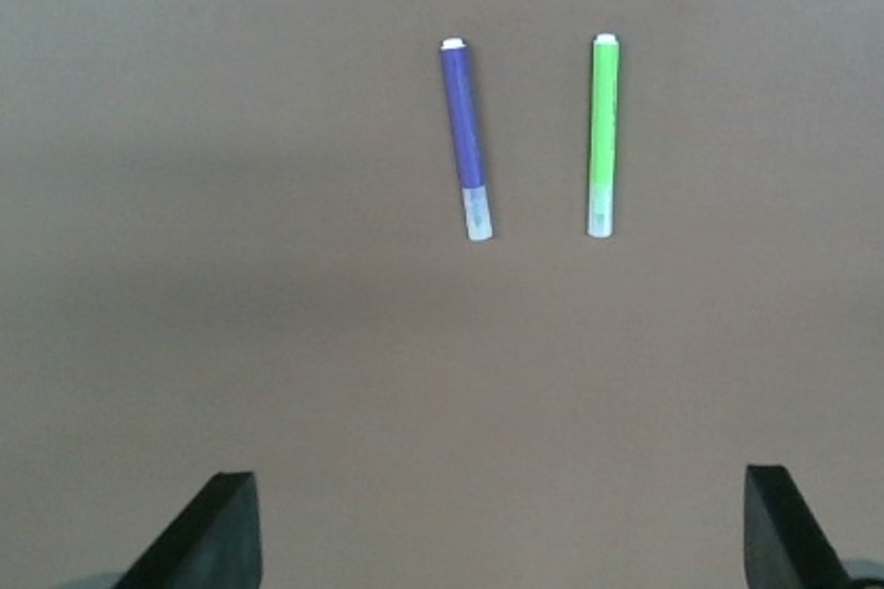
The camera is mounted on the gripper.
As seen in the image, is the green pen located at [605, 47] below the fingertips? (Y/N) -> N
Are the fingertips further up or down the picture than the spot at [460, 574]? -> up
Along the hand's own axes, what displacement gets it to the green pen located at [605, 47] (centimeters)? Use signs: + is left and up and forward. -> -4.0, 11.1, 37.3
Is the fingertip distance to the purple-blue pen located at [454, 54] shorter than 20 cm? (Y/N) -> N
